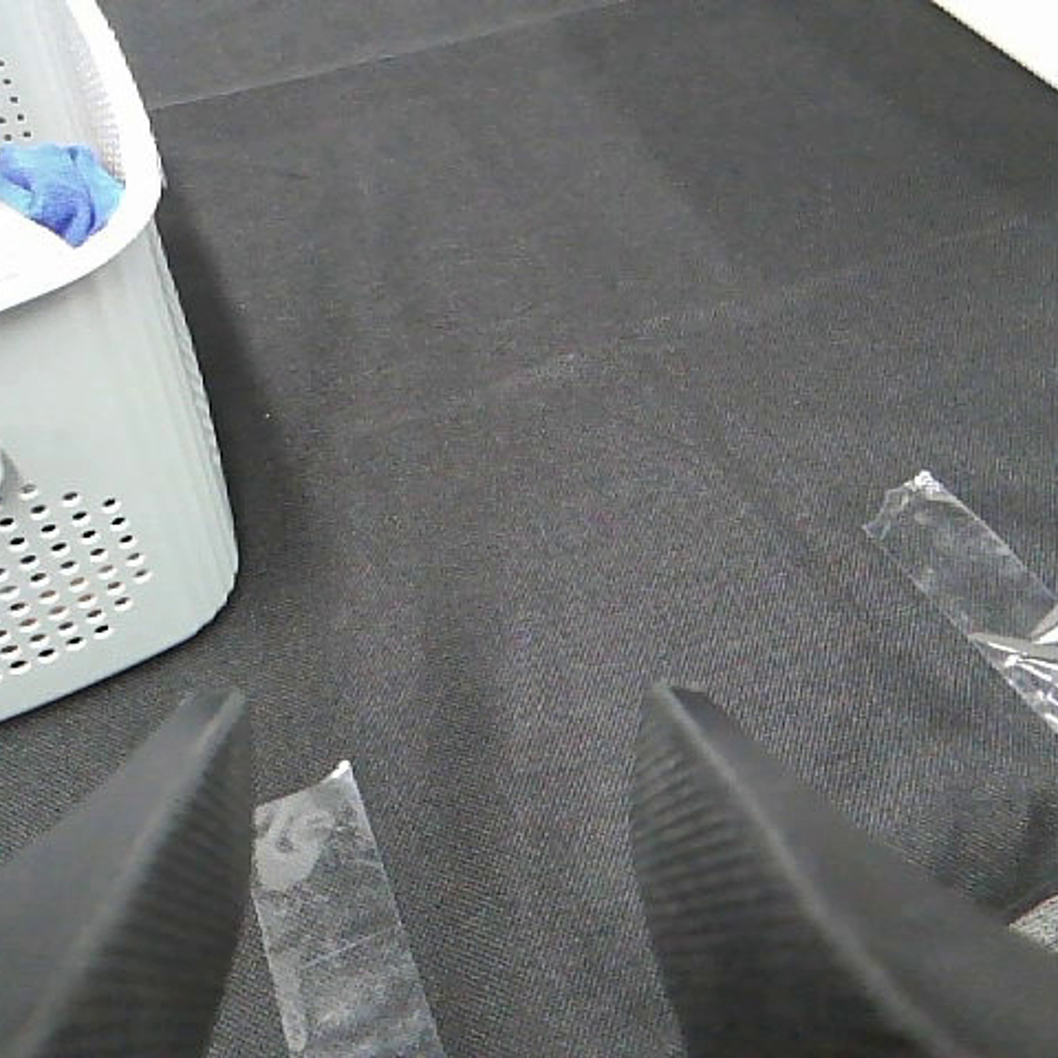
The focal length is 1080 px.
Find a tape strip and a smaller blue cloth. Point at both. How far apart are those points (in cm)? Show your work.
Tape strip: pixel (347, 981), depth ≈ 35.7 cm
Smaller blue cloth: pixel (54, 186), depth ≈ 50.2 cm
Offset in the image plane ≈ 33.3 cm
Depth offset = 50.2 − 35.7 = 14.5 cm
Distance = √(offset in the image plane² + depth offset²) = √(33.3² + 14.5²) = 36.3 cm
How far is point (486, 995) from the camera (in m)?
0.35
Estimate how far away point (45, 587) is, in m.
0.38
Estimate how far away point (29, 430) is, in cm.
32.6
